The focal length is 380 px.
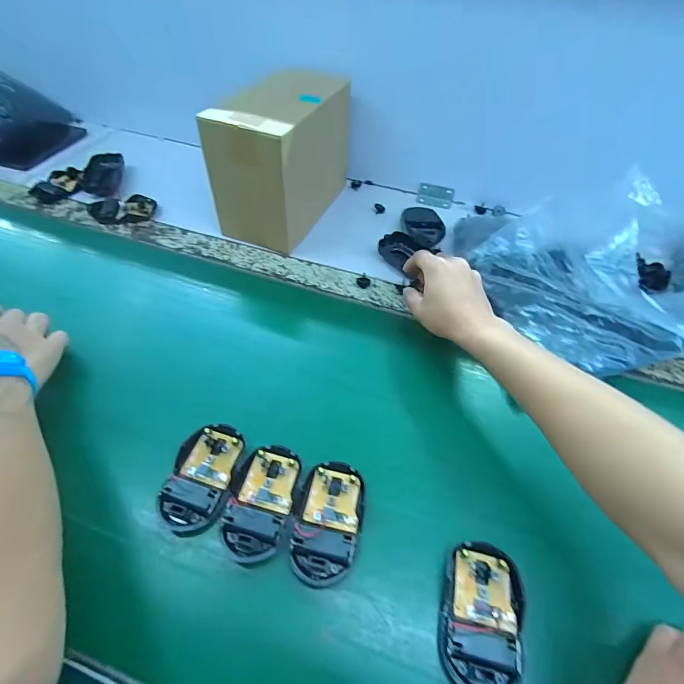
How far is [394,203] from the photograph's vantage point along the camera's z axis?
0.647 metres

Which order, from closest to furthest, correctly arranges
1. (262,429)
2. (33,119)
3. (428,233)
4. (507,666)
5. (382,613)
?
(507,666)
(382,613)
(262,429)
(428,233)
(33,119)

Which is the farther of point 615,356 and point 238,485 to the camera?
point 615,356

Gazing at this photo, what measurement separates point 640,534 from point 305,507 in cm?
24.2

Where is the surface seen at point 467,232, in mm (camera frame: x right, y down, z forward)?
(182, -158, 547)

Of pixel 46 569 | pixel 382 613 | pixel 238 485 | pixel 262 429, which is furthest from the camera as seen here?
pixel 262 429

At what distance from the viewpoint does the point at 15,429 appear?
0.953 feet

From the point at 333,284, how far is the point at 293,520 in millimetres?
299

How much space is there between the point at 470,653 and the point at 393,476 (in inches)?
5.37

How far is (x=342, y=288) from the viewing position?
1.666 feet

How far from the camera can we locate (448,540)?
333 mm

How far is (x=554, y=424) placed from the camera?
298 millimetres

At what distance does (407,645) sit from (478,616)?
0.058 m

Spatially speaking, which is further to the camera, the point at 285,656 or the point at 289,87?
the point at 289,87

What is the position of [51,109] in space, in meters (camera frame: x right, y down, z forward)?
(-0.581, -0.466, 0.757)

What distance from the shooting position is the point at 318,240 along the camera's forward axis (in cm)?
57.1

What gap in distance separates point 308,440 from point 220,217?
14.00 inches

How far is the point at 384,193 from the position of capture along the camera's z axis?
668mm

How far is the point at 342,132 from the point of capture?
61.0 cm

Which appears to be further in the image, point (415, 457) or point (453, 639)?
point (415, 457)

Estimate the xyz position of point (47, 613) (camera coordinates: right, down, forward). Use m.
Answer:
(-0.165, 0.152, 0.212)

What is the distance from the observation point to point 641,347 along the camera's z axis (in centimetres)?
41.6

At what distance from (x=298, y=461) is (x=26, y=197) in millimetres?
637
